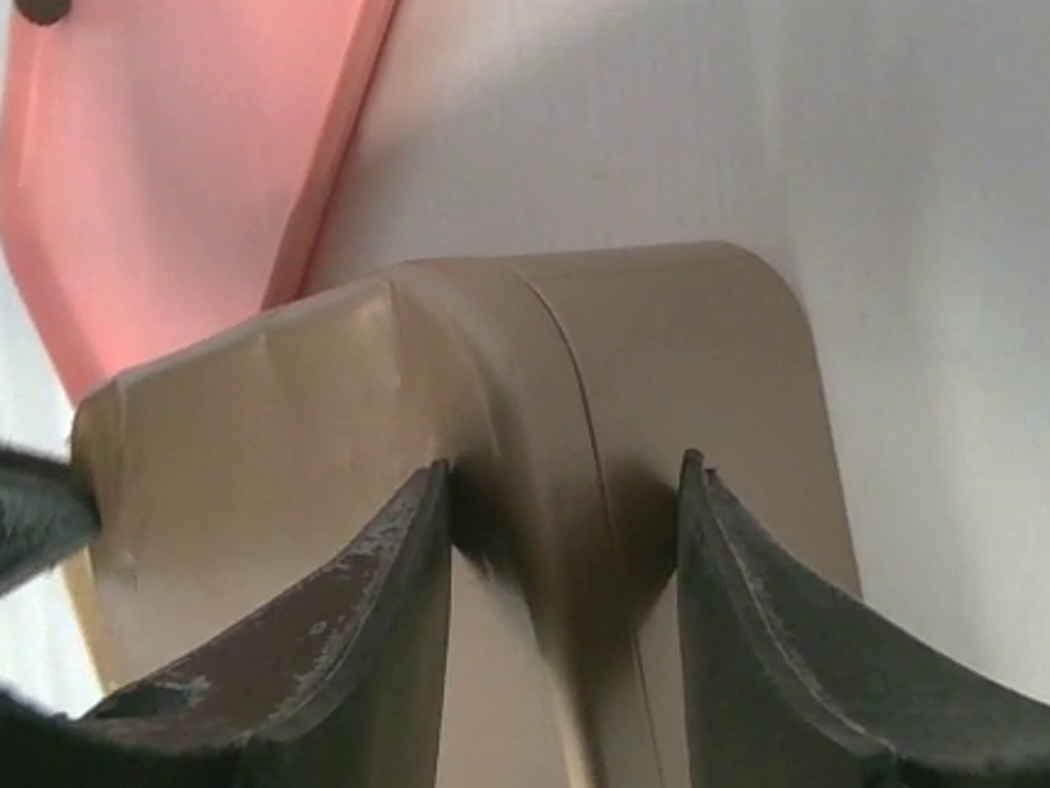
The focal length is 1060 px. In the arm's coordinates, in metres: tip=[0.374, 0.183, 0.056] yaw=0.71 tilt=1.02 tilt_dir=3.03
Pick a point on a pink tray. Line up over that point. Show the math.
Pink tray: at (190, 89)
Where the gripper would land: (776, 424)
Error right in the picture ≈ -0.228 m
Error up in the picture ≈ 0.061 m
Picture right, in the arm's axes = (cos(yaw), sin(yaw)) = (cos(0.71), sin(0.71)) = (0.758, 0.652)
Picture up, in the arm's axes = (-sin(yaw), cos(yaw)) = (-0.652, 0.758)
Move = error right × picture right + error up × picture up = -0.228 × (0.758, 0.652) + 0.061 × (-0.652, 0.758) = (-0.213, -0.102) m
Target = tip + move = (0.374, 0.183) + (-0.213, -0.102) = (0.161, 0.081) m
Length of the move = √((-0.213)² + (-0.102)²) = 0.236 m
Lined up before moving (within 0.02 m)? 0.236 ≥ 0.02, so no
